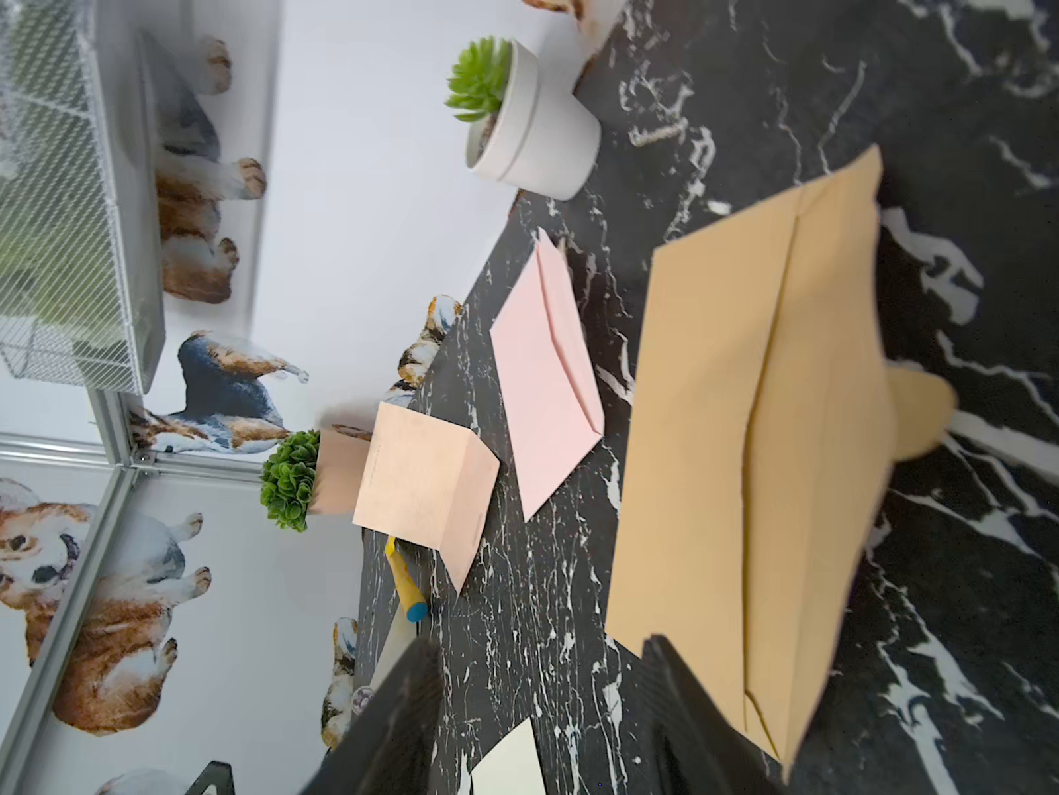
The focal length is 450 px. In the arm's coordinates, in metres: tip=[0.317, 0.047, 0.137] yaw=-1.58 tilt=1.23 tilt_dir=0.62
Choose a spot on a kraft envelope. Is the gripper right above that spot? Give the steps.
Kraft envelope: pixel (751, 498)
Spot straight below the gripper: (855, 641)
Gap right in the image ≈ -0.028 m
Gap up in the image ≈ 0.051 m
Image right, in the arm's axes = (cos(yaw), sin(yaw)) = (cos(-1.58), sin(-1.58)) = (-0.009, -1.000)
Image up, in the arm's axes = (-sin(yaw), cos(yaw)) = (1.000, -0.009)
Move = gap right × image right + gap up × image up = -0.028 × (-0.009, -1.000) + 0.051 × (1.000, -0.009) = (0.051, 0.028) m
New position = tip + move = (0.317, 0.047) + (0.051, 0.028) = (0.368, 0.075) m
Length of the move = √(0.051² + 0.028²) = 0.058 m
Lined up (within 0.02 m)? 0.058 ≥ 0.02, so no
